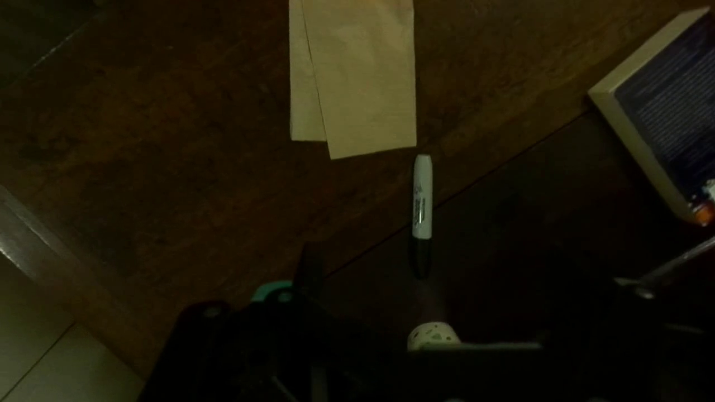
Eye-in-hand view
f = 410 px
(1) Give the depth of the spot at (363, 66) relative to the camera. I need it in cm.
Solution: 37.5
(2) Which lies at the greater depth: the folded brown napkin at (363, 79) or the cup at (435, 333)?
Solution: cup
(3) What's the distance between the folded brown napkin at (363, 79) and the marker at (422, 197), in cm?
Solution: 13.0
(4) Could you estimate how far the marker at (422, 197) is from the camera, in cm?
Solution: 41.6
